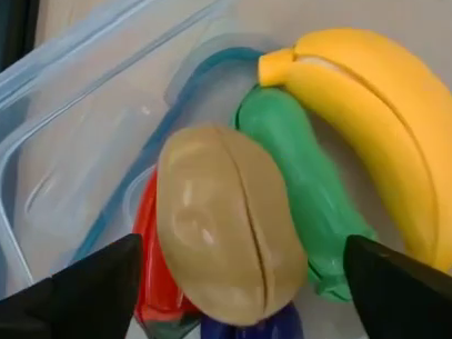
Of the tupperware at pixel column 40, row 155 and the tan potato at pixel column 233, row 251, the one with the larger depth is the tupperware.
The breadth of the tan potato at pixel column 233, row 251 is about 3.9 cm.
Measured along its longest side, the tan potato at pixel column 233, row 251 is about 5.9 cm.
